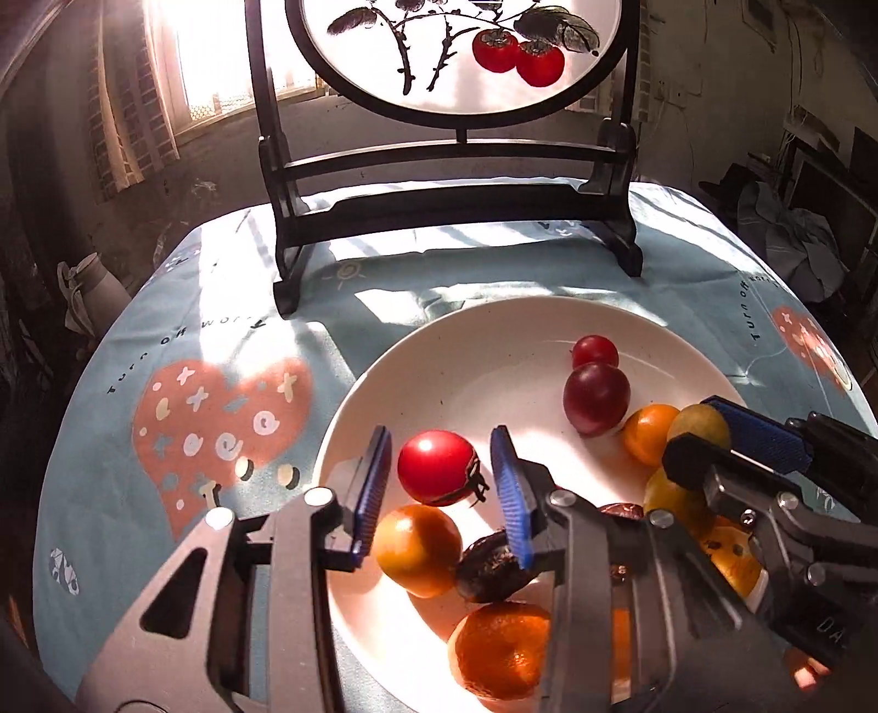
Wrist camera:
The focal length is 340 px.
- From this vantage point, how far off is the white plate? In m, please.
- approximately 0.212 metres
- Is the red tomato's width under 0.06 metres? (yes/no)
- yes
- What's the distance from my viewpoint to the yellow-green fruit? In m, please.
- approximately 0.089 metres
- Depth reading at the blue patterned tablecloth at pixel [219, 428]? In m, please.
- approximately 0.185 metres
